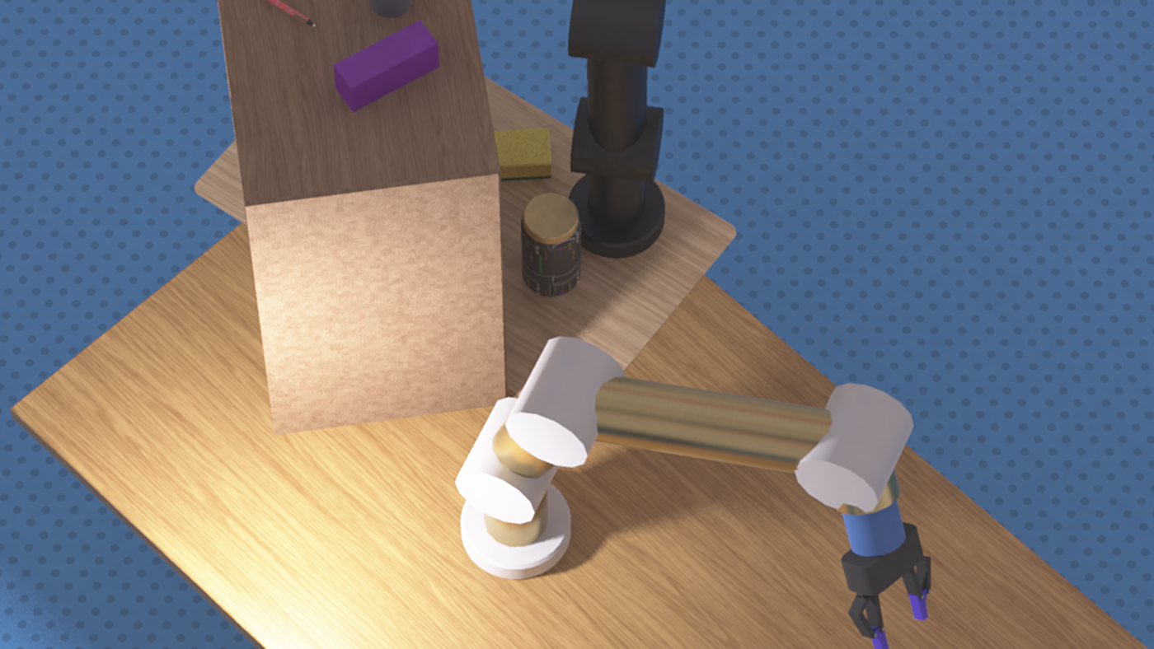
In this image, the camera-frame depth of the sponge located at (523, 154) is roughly 18.5 feet.
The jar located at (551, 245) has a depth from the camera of 17.9 feet.
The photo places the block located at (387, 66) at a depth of 16.5 feet.
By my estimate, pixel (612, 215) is 18.2 feet from the camera.
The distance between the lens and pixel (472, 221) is 16.7 feet.
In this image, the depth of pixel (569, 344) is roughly 16.4 feet.
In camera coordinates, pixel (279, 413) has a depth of 17.7 feet.
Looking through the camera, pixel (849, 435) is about 16.3 feet away.
